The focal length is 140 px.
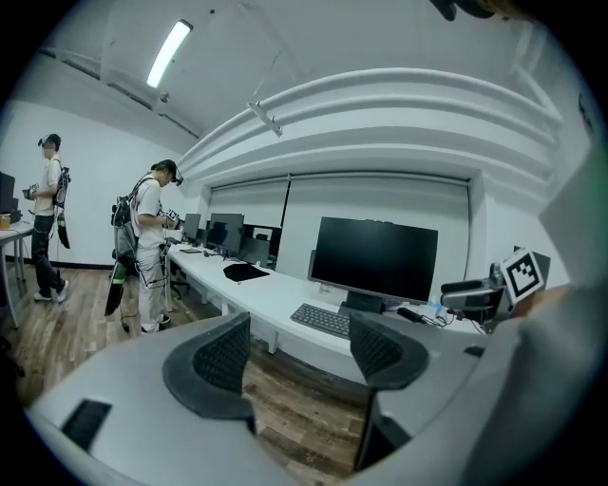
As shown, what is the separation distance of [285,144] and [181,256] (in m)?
1.494

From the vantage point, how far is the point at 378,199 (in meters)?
1.143

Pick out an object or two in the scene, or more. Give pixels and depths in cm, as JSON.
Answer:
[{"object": "keyboard", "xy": [323, 321], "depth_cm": 49.8}]

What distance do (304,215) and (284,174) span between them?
1.906 feet

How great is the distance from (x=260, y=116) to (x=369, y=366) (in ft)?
4.685

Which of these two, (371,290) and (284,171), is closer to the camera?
(371,290)

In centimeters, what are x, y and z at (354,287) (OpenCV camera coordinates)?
(23.0, 20.1, 60.6)

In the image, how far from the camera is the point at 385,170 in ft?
3.608

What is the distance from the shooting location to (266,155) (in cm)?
152.7

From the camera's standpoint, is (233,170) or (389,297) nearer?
(389,297)

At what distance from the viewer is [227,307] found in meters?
0.662

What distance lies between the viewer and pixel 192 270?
0.830 metres

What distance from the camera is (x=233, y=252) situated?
1301mm

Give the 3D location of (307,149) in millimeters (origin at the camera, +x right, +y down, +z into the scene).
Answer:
(42, -951, 1322)

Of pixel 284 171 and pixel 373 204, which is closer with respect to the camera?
pixel 373 204

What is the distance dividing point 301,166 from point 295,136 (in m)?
0.310

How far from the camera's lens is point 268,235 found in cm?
163.9

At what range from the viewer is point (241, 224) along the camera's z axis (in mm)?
1252
